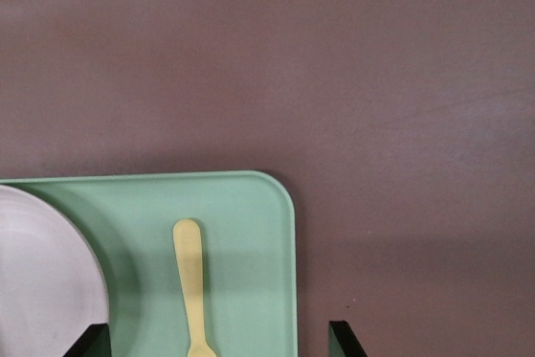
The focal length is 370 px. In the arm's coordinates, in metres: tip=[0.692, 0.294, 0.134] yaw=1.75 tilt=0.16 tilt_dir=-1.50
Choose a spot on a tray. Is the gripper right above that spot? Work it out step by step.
Tray: pixel (252, 250)
Where the gripper would land: (255, 251)
Gap right in the picture ≈ -0.002 m
Gap up in the picture ≈ 0.001 m
Picture right, in the arm's axes = (cos(yaw), sin(yaw)) = (cos(1.75), sin(1.75)) = (-0.178, 0.984)
Picture up, in the arm's axes = (-sin(yaw), cos(yaw)) = (-0.984, -0.178)
Move = gap right × picture right + gap up × picture up = -0.002 × (-0.178, 0.984) + 0.001 × (-0.984, -0.178) = (-0.001, -0.002) m
Target = tip + move = (0.692, 0.294) + (-0.001, -0.002) = (0.691, 0.292) m
Distance to move = √((-0.001)² + (-0.002)²) = 0.002 m
Lined up (within 0.02 m)? 0.002 < 0.02, so yes
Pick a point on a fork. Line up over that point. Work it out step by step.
Fork: pixel (195, 311)
Where the gripper would land: (255, 251)
Gap right in the picture ≈ -0.049 m
Gap up in the picture ≈ -0.051 m
Picture right, in the arm's axes = (cos(yaw), sin(yaw)) = (cos(1.75), sin(1.75)) = (-0.178, 0.984)
Picture up, in the arm's axes = (-sin(yaw), cos(yaw)) = (-0.984, -0.178)
Move = gap right × picture right + gap up × picture up = -0.049 × (-0.178, 0.984) + (-0.051) × (-0.984, -0.178) = (0.059, -0.039) m
Target = tip + move = (0.692, 0.294) + (0.059, -0.039) = (0.751, 0.255) m
Distance to move = √(0.059² + (-0.039)²) = 0.071 m
Already lined up (within 0.02 m)? 0.071 ≥ 0.02, so no
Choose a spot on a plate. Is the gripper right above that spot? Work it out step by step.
Plate: pixel (23, 278)
Where the gripper would land: (255, 251)
Gap right in the picture ≈ -0.202 m
Gap up in the picture ≈ -0.029 m
Picture right, in the arm's axes = (cos(yaw), sin(yaw)) = (cos(1.75), sin(1.75)) = (-0.178, 0.984)
Picture up, in the arm's axes = (-sin(yaw), cos(yaw)) = (-0.984, -0.178)
Move = gap right × picture right + gap up × picture up = -0.202 × (-0.178, 0.984) + (-0.029) × (-0.984, -0.178) = (0.064, -0.194) m
Target = tip + move = (0.692, 0.294) + (0.064, -0.194) = (0.756, 0.100) m
Distance to move = √(0.064² + (-0.194)²) = 0.204 m
Lined up (within 0.02 m)? 0.204 ≥ 0.02, so no
